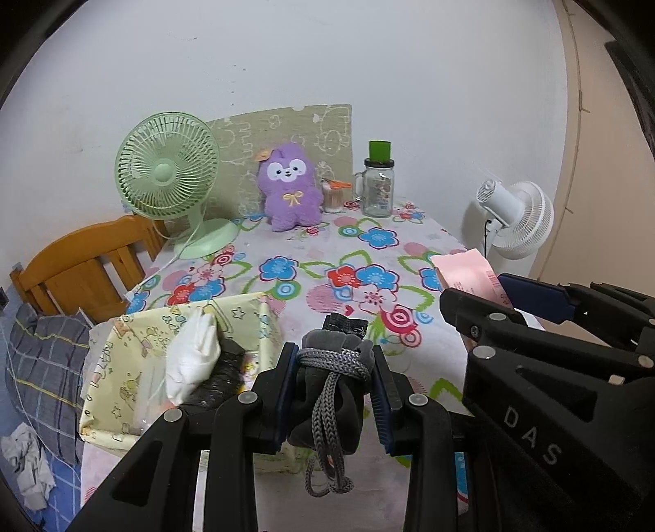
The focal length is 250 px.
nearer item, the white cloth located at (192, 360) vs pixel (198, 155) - the white cloth located at (192, 360)
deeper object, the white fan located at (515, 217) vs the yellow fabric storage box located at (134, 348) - the white fan
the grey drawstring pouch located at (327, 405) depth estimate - 3.1 inches
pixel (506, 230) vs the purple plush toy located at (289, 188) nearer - the purple plush toy located at (289, 188)
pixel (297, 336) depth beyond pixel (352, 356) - 9.0 inches
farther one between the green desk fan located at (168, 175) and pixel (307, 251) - pixel (307, 251)
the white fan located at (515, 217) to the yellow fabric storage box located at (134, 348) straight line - 38.3 inches
